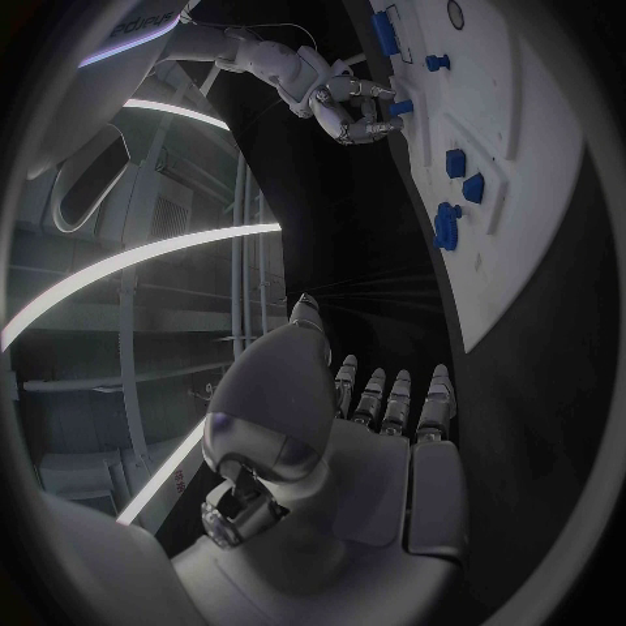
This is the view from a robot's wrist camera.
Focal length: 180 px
> Is pixel (351, 241) more remote from the camera than pixel (407, 172)? Return JSON.
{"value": true}
> Of pixel (334, 221) and pixel (234, 234), which lies nearer to the camera? Return JSON.
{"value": "pixel (334, 221)"}
> Pixel (326, 198) is how far from the camera? Answer in m. Return JSON.
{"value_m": 1.46}
> Pixel (164, 326) to pixel (407, 172), how far? Answer in m. Return JSON.
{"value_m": 2.33}
> What's the distance from my viewpoint to pixel (180, 154)? Answer in m. Return JSON.
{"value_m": 1.79}
> Would you say pixel (164, 326) lies more than 1 meter from where the camera is? Return JSON.
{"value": true}
